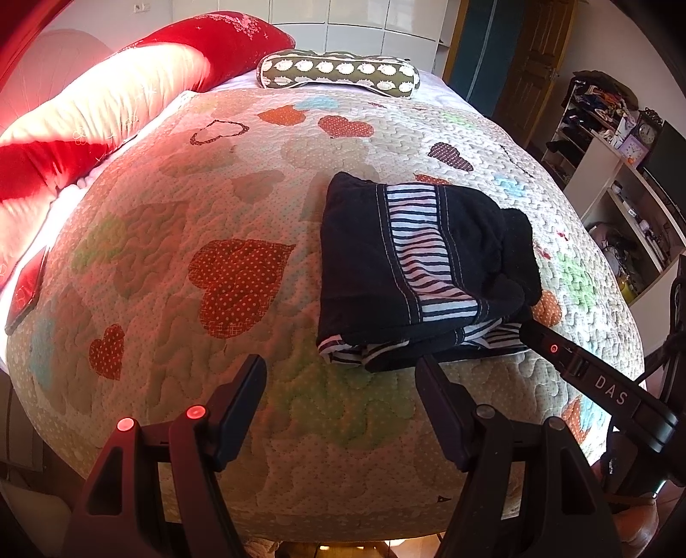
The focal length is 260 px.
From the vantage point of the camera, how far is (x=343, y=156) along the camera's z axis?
30.7cm

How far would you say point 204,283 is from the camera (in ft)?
0.627

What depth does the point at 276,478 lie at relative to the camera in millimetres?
128

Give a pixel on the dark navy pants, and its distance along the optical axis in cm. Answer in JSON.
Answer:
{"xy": [412, 266], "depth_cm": 16.0}

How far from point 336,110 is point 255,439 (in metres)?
0.496

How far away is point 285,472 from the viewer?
0.428 ft

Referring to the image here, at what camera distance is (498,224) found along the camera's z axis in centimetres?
16.9

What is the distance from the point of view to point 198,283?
191mm

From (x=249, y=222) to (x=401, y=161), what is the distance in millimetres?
219

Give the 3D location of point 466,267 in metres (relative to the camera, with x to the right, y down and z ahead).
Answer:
(0.084, -0.014, 0.162)

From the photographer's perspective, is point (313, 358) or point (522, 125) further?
point (522, 125)

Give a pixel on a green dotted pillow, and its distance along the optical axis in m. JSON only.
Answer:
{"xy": [339, 73], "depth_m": 0.492}

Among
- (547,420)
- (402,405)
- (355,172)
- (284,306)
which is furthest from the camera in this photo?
(355,172)

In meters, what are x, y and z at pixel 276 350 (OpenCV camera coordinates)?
(-0.043, 0.040, 0.168)

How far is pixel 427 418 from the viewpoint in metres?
0.152

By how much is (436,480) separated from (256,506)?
118mm

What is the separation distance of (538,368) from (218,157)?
432 millimetres

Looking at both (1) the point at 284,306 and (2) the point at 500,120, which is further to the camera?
(2) the point at 500,120

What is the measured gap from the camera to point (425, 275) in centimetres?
15.2

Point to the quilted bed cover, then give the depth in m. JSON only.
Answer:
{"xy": [215, 215], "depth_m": 0.235}
